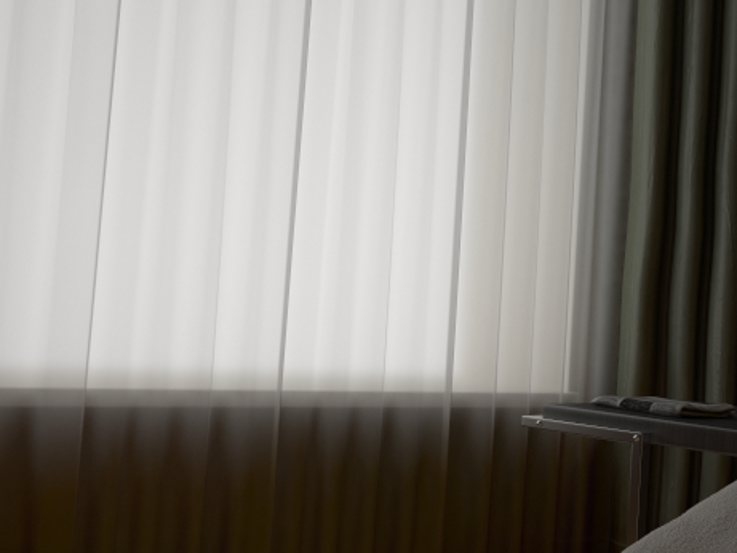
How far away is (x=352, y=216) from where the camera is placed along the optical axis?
314 cm

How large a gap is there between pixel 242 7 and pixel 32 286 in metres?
0.75

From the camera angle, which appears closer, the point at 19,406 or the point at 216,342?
the point at 19,406

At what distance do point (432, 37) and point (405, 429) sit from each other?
91cm

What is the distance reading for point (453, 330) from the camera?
3.31 metres

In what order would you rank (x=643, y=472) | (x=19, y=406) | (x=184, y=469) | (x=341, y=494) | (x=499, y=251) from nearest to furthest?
(x=643, y=472)
(x=19, y=406)
(x=184, y=469)
(x=341, y=494)
(x=499, y=251)

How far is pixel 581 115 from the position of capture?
11.8 feet

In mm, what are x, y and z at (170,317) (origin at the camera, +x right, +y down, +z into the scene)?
(-406, 83, 2903)

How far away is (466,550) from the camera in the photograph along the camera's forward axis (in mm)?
3395

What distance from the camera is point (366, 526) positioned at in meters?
3.19

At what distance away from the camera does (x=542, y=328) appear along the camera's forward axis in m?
3.52

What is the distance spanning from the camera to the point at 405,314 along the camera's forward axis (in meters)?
3.27

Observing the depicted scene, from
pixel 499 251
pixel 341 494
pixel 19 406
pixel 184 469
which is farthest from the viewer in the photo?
pixel 499 251

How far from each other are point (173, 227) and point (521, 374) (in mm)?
1007

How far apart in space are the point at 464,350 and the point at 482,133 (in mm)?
525

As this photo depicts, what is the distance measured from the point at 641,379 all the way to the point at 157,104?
1.44 m

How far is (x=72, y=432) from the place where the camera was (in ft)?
9.12

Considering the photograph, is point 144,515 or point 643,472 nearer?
point 643,472

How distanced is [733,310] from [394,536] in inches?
39.7

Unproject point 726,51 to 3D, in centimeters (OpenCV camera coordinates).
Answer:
(90, -56, 352)

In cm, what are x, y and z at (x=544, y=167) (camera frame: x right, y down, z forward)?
(44, -27, 351)

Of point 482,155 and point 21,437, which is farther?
point 482,155

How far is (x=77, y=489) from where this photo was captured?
2.81 metres
